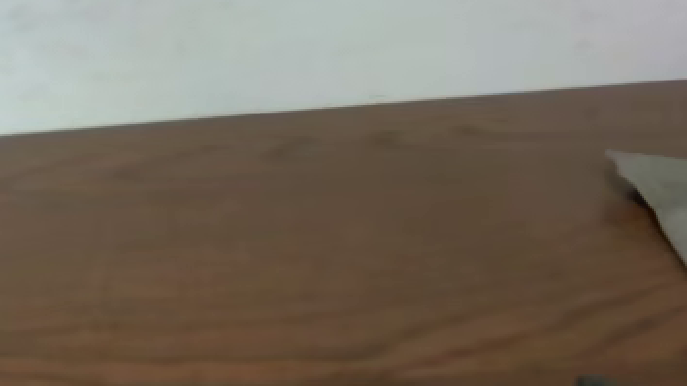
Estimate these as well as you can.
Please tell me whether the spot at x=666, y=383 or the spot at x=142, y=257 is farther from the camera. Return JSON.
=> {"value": "spot at x=142, y=257"}
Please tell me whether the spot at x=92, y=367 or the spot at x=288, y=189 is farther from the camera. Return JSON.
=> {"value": "spot at x=288, y=189"}
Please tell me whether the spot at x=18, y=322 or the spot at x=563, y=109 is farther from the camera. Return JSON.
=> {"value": "spot at x=563, y=109"}
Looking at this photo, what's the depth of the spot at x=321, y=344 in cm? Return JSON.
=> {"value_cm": 34.1}
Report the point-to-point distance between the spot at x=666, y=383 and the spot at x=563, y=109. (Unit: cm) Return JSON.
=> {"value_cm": 32.1}
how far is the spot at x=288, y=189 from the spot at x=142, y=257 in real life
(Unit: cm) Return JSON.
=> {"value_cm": 12.6}
